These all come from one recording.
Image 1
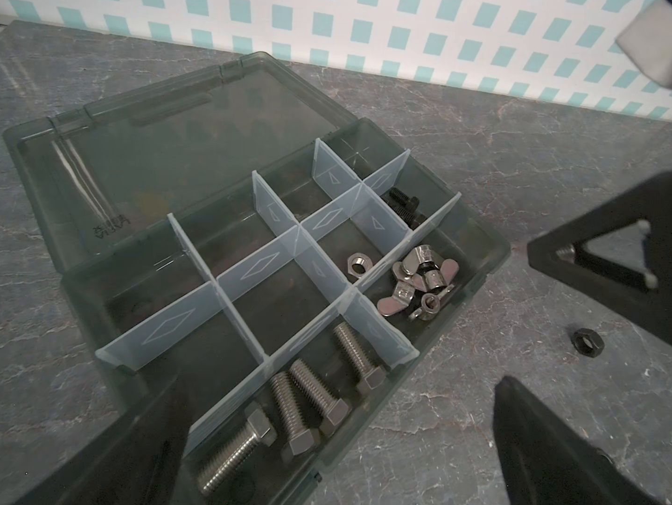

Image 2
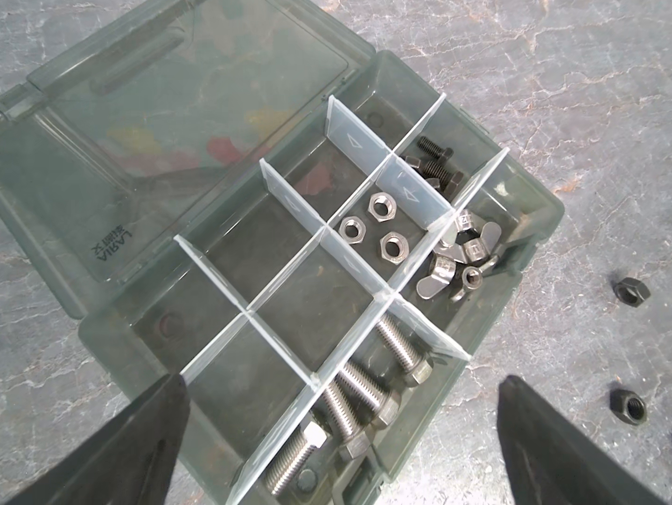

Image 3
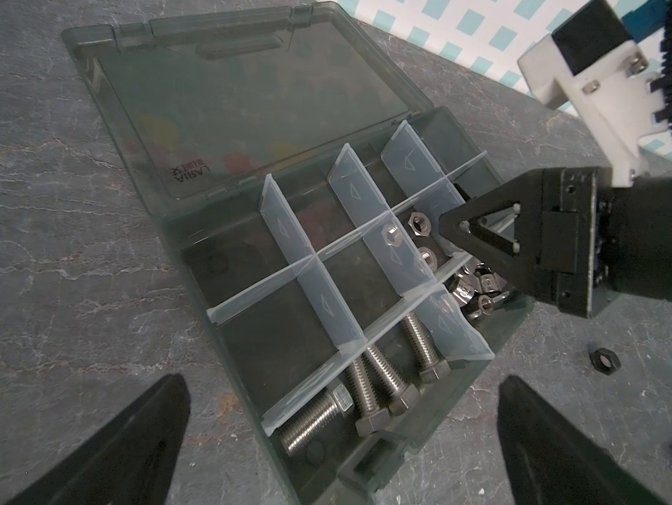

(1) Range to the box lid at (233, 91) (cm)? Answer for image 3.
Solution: 31.3 cm
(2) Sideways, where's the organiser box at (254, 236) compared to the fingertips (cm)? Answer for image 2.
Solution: Left by 6.8 cm
